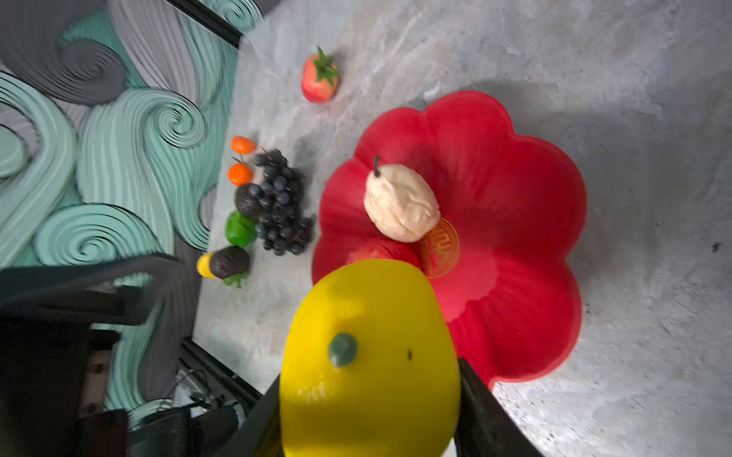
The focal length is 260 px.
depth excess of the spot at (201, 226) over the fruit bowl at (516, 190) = 44.6cm
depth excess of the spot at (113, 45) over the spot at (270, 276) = 8.4cm
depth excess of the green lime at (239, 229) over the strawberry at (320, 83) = 7.4cm
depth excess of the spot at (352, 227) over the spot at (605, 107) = 10.4cm
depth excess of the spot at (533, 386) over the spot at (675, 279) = 3.5cm
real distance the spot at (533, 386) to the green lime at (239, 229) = 45.4cm
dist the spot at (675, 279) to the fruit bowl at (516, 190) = 10.8cm
